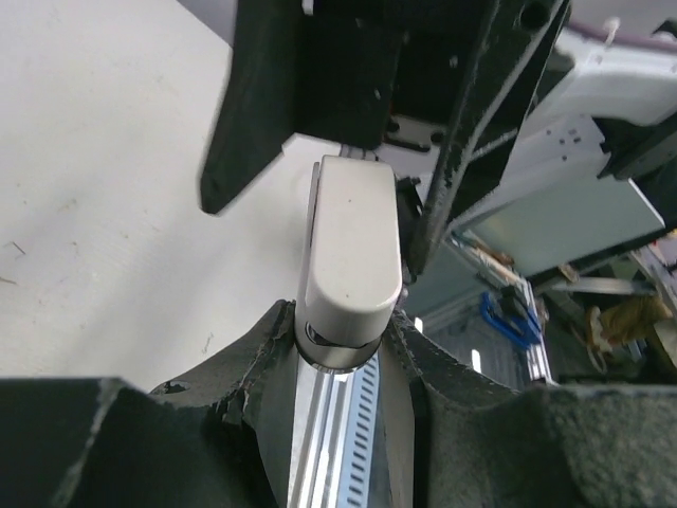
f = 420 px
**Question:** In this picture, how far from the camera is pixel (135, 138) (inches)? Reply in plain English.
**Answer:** Pixel (135, 138) lies at roughly 16.9 inches from the camera.

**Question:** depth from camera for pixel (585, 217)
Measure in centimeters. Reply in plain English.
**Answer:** Pixel (585, 217) is at a depth of 82.4 centimeters.

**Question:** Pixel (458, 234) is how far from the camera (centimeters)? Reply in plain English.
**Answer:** Relative to the camera, pixel (458, 234) sits at a depth of 86.6 centimeters.

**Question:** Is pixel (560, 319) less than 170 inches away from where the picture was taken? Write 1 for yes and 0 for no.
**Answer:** 1

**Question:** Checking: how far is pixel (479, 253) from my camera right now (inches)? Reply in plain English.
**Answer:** Pixel (479, 253) has a depth from the camera of 34.4 inches.

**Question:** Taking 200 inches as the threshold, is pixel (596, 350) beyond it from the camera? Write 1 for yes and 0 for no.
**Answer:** 0

